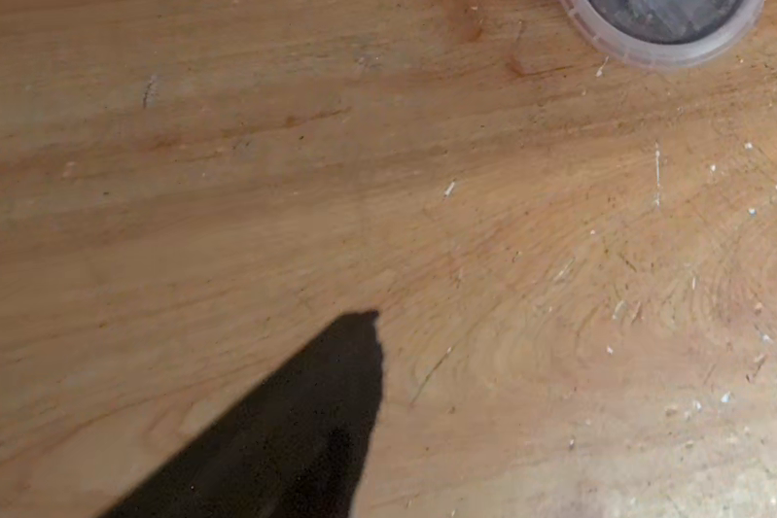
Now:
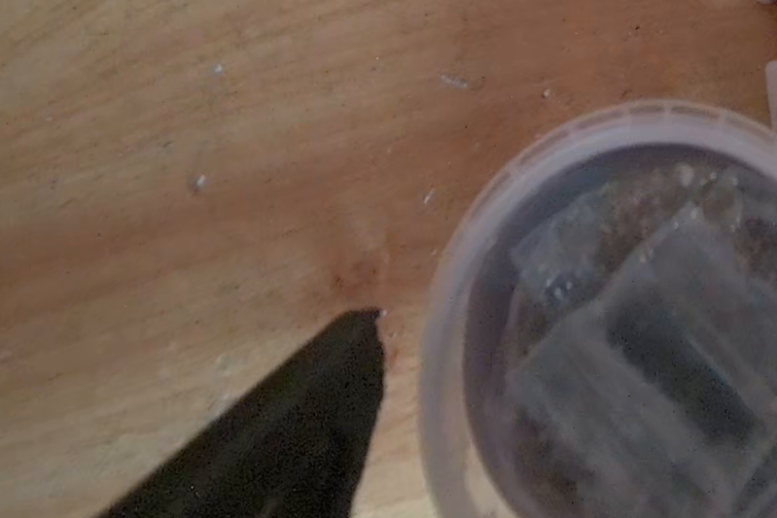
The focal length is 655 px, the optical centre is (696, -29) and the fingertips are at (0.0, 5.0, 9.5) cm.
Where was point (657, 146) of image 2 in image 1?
out of view
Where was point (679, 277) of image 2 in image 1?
out of view
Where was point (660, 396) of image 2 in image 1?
out of view
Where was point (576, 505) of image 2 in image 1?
[624, 4]
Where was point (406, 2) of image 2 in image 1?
out of view
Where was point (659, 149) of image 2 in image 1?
out of view
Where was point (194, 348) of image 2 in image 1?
[355, 12]
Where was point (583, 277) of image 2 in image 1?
out of view
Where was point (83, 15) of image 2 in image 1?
out of view
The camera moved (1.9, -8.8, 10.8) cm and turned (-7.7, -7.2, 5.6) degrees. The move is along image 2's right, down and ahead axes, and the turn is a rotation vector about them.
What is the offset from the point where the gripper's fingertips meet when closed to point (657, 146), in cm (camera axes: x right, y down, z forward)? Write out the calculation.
Same point in image 1: out of view, so can't triangulate
Depth by eye ≈ 9.9 cm
Right of the camera = (x - centre x) * depth / focal length = (657 - 696) * 9.9 / 655 = -0.6 cm
Down from the camera = (y - centre y) * depth / focal length = (146 - (-29)) * 9.9 / 655 = 2.6 cm
From the fingertips = (right, down, depth) - fingertips = (-0.6, 2.6, 9.9) - (0.0, 5.0, 9.5) = (-0.6, -2.4, 0.4) cm
Between the fingers? no
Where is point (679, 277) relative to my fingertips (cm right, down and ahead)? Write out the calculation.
Same point in image 1: out of view, so can't triangulate
Depth by eye ≈ 9.8 cm
Right of the camera ≈ -0.3 cm
Down from the camera ≈ 4.3 cm
From the fingertips = (right, down, depth) - fingertips = (-0.3, 4.3, 9.8) - (0.0, 5.0, 9.5) = (-0.3, -0.7, 0.3) cm
Between the fingers? maybe
